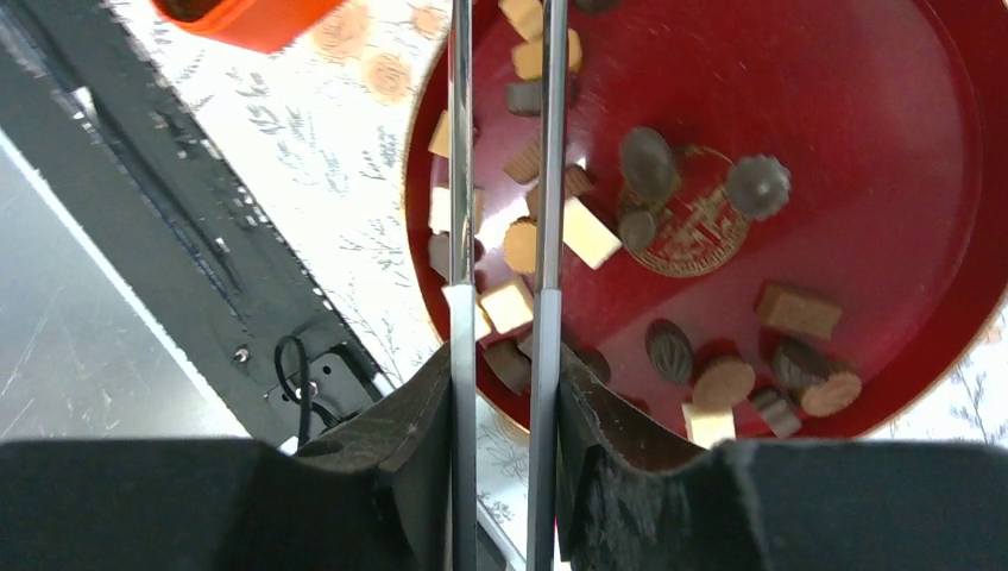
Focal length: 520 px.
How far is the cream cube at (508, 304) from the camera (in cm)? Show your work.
Actual size ≈ 2.5 cm
Edges: (498, 287), (520, 325)
Apparent size = √((520 - 498)² + (325 - 287)²) = 44 px
Distance from the camera = focal length × actual size / apparent size = 520 × 2.5 / 44 = 29.5 cm
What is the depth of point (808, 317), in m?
0.266
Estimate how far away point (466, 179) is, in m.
0.110
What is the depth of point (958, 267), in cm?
25.9
